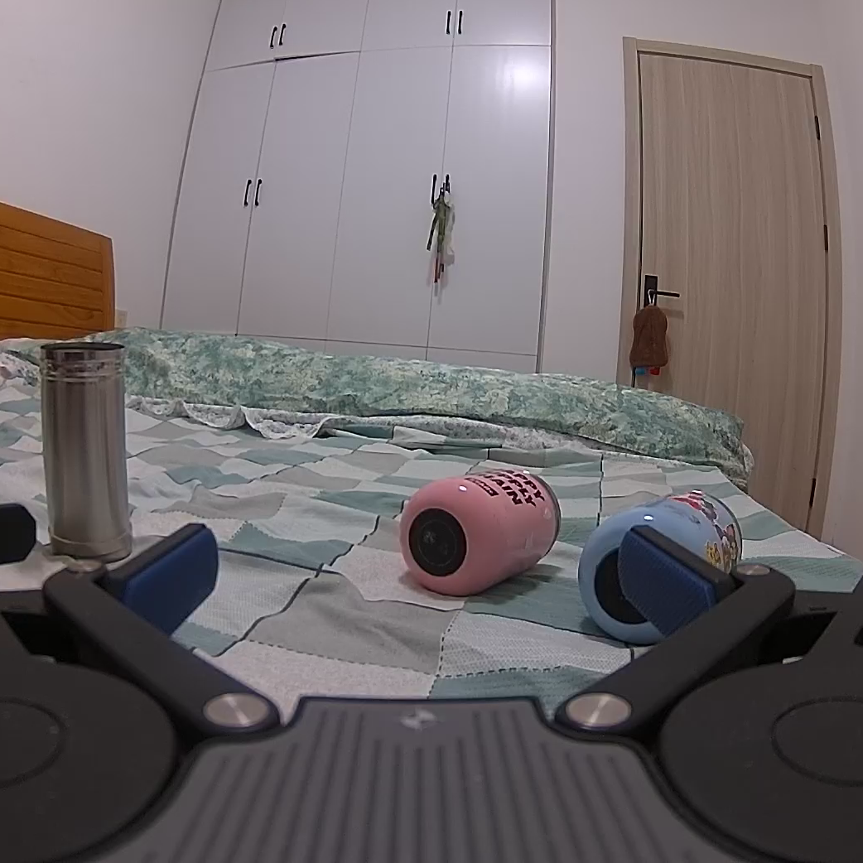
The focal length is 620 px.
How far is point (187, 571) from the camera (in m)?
0.115
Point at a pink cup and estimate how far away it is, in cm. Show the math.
Pixel: (471, 532)
Endpoints: (471, 475), (490, 587)
Size in the image = √((490 − 471)² + (587 − 475)²) = 114 px
Real size ≈ 7.5 cm
Distance = focal length × real size ÷ size in the image = 620 × 7.5 ÷ 114 = 40.8 cm
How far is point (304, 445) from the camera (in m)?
0.999
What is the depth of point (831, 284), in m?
2.041
